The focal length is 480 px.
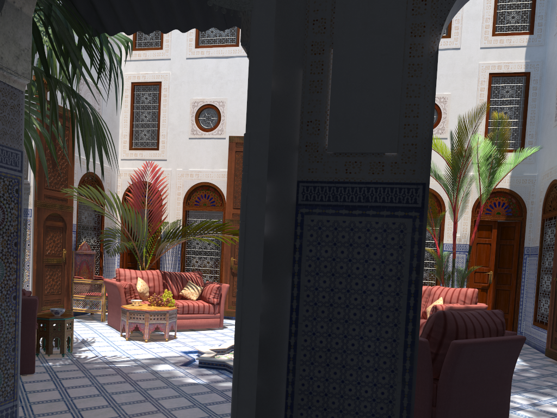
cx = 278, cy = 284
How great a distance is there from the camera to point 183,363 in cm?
388

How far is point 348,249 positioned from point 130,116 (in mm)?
6128

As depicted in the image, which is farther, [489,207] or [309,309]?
[489,207]

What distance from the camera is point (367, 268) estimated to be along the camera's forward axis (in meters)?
1.78

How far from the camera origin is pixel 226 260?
6.61 metres

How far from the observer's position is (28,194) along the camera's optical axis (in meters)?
5.31

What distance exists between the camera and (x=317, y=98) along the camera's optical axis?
1.79 m

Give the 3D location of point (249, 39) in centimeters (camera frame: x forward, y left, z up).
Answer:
(156, 9, 80)

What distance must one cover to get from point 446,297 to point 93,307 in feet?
13.6

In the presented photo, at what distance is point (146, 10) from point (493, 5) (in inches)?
200

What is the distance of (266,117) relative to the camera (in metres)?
1.55

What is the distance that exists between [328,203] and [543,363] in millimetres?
3848

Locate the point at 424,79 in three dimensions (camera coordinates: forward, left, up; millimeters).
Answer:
(1713, -525, 737)

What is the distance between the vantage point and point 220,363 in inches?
151

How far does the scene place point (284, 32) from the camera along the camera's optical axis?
1.82 m

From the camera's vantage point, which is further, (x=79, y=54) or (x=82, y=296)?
(x=82, y=296)

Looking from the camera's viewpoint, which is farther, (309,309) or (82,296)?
(82,296)

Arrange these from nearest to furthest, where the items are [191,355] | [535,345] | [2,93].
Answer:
[2,93], [191,355], [535,345]

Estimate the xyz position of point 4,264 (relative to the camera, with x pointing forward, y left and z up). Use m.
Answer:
(2.00, 1.15, 0.08)

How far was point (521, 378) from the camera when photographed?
157 inches

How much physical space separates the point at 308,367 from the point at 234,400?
363 millimetres

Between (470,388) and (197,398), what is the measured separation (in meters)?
1.58

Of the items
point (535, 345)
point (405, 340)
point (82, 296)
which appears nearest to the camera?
point (405, 340)
